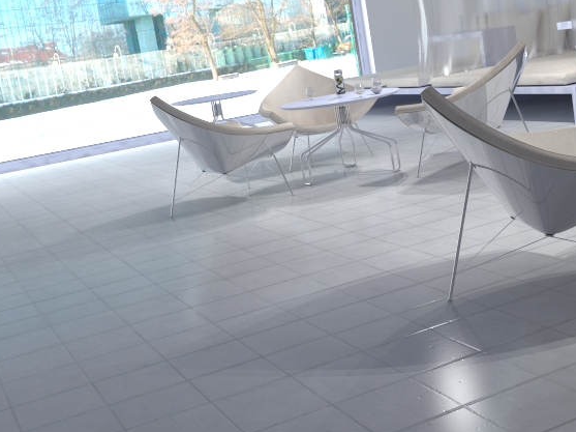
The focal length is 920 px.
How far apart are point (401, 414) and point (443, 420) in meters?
0.12

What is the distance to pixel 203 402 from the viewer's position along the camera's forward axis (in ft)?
8.92

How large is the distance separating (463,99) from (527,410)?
3.35 metres

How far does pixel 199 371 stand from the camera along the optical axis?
2982mm

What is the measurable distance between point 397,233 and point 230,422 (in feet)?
6.52

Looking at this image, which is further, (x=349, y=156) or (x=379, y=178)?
(x=349, y=156)

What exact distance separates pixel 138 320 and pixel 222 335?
1.68 ft

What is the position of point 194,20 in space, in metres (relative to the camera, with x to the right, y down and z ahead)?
(-1.26, -2.66, 12.45)

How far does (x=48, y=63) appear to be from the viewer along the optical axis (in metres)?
11.8

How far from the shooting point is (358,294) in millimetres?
3495

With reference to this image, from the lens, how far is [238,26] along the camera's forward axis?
12.7 metres

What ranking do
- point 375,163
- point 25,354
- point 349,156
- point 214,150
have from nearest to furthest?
1. point 25,354
2. point 214,150
3. point 375,163
4. point 349,156

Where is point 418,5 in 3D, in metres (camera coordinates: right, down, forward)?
(1.25, -2.01, 8.63)

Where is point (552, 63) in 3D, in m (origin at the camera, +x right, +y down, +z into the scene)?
(2.31, -1.33, 7.81)

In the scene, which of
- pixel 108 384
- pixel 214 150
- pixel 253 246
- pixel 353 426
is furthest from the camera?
pixel 214 150

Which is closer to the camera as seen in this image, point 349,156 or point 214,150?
point 214,150

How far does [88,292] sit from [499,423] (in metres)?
2.47

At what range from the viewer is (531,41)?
919 centimetres

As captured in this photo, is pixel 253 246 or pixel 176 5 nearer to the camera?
pixel 253 246

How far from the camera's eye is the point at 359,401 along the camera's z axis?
2523 millimetres

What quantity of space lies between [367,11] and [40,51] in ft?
13.6

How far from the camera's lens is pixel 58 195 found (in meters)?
7.69

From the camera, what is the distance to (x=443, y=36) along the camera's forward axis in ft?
28.7
